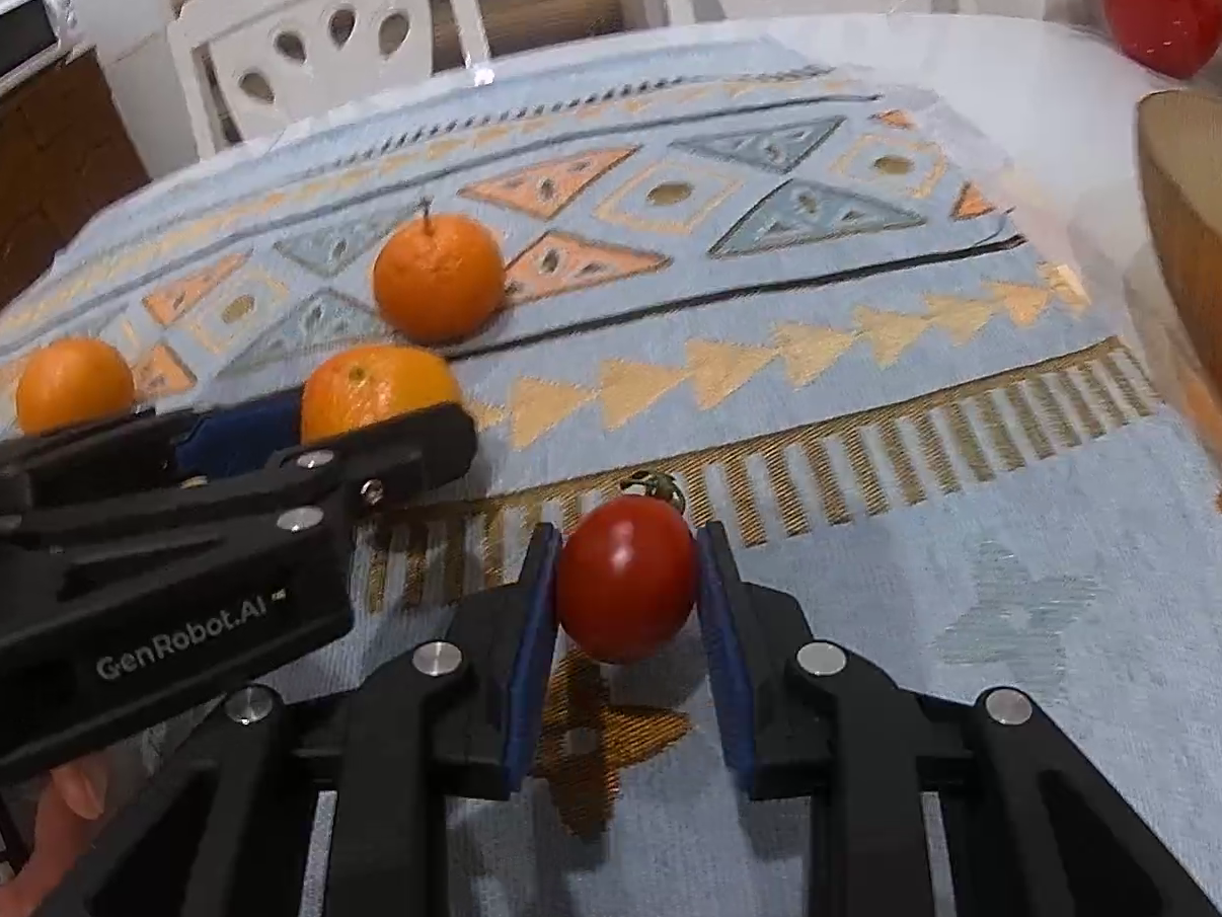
Please work out how wide the red tomato near (x=626, y=570) is. I need it in cm. Leave out the unit.
2.5

I'd like the distance from the camera to the red tomato near (x=626, y=570). I need it in cm. Leave out the unit.
10.3

